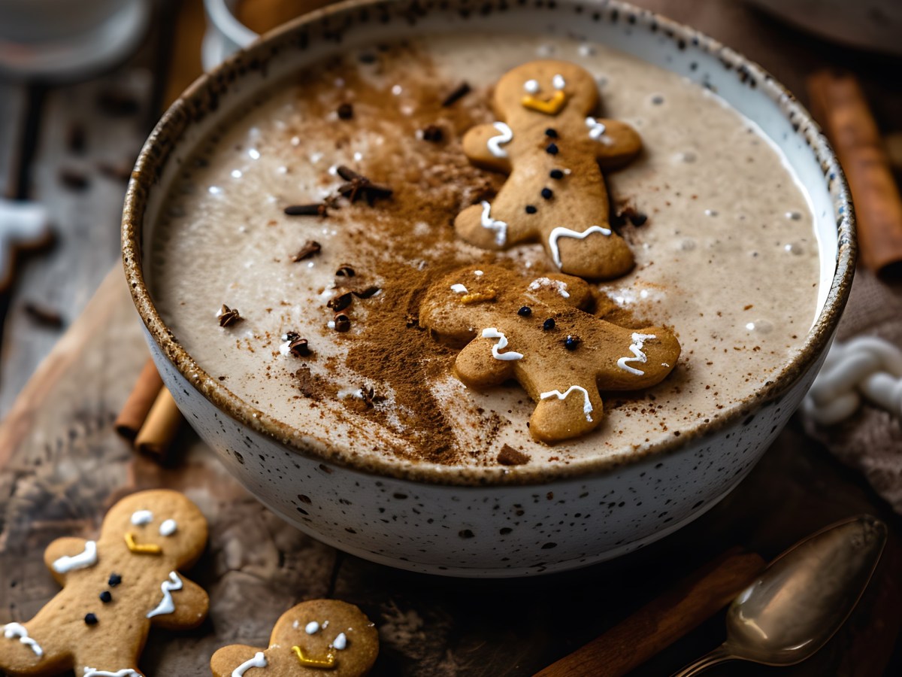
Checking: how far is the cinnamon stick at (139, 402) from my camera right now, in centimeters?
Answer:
Around 37.5 cm.
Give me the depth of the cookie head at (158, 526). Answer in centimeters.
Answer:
Around 34.3 cm.
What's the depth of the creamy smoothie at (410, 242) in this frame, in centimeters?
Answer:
Around 34.1 cm.
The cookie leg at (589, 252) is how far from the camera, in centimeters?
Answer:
Around 33.2 cm.
